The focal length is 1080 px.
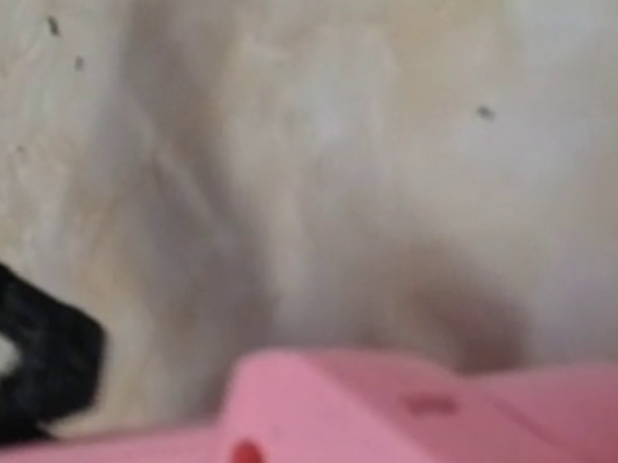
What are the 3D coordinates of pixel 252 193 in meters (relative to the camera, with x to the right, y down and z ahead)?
(-0.010, -0.007, 0.196)

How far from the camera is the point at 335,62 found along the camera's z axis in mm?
179

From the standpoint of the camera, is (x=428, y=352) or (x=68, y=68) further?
(x=68, y=68)

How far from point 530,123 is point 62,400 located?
87 millimetres

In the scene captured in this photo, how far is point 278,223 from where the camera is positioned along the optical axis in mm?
187

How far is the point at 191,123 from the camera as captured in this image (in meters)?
0.219

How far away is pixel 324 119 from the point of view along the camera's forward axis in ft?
0.588

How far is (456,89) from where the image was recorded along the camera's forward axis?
0.502 ft

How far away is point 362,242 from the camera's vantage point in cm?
16.7

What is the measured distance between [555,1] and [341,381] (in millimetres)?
77

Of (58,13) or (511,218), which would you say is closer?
(511,218)

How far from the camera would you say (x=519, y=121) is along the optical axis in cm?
14.2

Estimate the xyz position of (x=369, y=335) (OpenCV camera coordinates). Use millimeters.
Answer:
(9, 16, 163)

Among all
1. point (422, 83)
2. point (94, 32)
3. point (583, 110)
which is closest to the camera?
point (583, 110)

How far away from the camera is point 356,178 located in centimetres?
17.0

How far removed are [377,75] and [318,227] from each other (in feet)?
0.089

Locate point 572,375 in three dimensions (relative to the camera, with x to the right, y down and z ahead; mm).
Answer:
(27, 15, 109)

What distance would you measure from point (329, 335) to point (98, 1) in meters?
0.137

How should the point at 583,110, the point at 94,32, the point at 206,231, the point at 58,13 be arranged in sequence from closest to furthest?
the point at 583,110, the point at 206,231, the point at 94,32, the point at 58,13

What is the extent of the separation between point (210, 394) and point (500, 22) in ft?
0.299

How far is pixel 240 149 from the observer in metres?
0.201

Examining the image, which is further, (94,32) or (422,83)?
(94,32)
